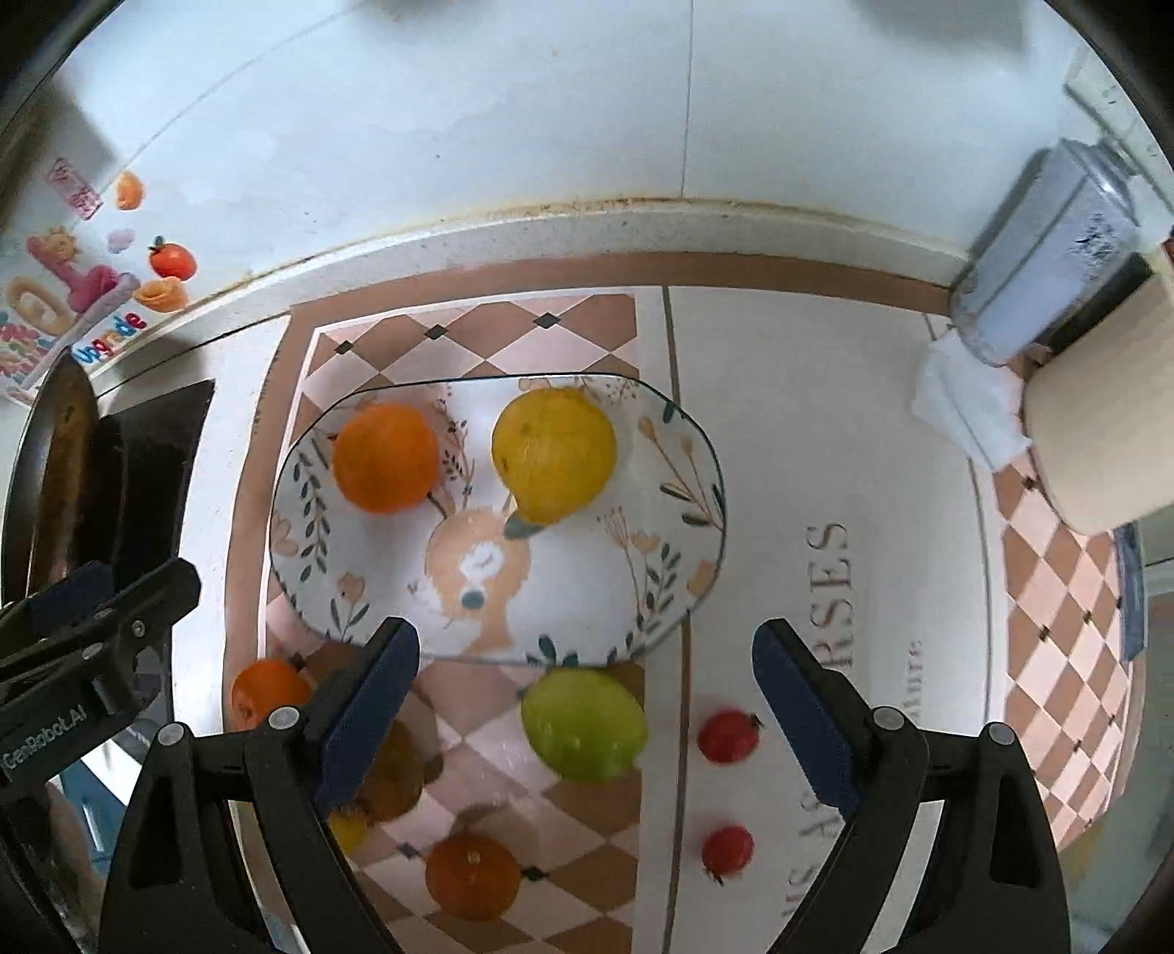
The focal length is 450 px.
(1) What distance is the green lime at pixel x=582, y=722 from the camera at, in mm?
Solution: 182
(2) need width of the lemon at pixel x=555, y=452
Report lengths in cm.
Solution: 5.8
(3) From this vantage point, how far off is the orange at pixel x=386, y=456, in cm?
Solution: 22.0
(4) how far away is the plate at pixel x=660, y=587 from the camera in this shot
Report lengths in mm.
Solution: 229
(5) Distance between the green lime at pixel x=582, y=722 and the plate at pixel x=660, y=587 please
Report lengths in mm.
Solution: 81
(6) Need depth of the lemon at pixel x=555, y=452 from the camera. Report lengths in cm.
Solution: 20.3
